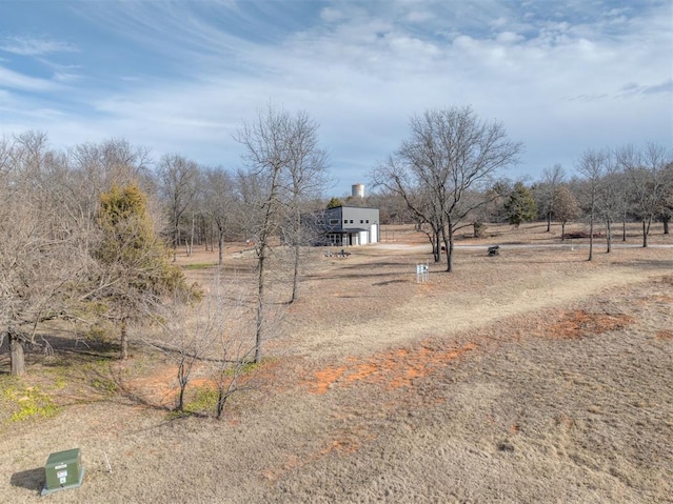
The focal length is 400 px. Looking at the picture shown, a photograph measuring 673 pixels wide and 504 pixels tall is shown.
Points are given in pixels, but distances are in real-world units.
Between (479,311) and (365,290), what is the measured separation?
7.17m

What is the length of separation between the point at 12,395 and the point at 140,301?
12.2 ft

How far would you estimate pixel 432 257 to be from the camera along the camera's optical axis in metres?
36.5

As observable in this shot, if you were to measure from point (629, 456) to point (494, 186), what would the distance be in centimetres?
2481

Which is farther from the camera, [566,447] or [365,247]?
[365,247]

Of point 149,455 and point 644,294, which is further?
point 644,294

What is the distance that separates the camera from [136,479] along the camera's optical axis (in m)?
7.00

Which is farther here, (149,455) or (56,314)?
(56,314)

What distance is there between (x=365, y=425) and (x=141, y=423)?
16.4 feet

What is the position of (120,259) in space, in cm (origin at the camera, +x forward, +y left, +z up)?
(1208, 645, -22)

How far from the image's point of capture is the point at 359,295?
22.0 metres

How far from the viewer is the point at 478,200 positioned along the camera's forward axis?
35.3 meters

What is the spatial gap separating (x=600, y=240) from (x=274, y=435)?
137ft

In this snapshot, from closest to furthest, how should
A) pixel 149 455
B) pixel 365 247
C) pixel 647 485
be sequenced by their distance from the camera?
pixel 647 485 → pixel 149 455 → pixel 365 247

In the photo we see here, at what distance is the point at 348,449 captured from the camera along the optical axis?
7.71 m

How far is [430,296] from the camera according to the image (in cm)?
2105

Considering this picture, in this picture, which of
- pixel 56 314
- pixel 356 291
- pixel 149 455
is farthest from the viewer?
pixel 356 291

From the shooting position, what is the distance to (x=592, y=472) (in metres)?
6.66

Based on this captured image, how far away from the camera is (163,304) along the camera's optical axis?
11.7 meters

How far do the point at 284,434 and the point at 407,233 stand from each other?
6551 cm

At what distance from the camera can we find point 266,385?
11.2 metres

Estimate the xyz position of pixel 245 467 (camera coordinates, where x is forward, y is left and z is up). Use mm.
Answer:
(7240, 1621, -3869)

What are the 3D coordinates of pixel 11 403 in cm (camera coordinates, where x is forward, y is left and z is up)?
(979, 788, -368)
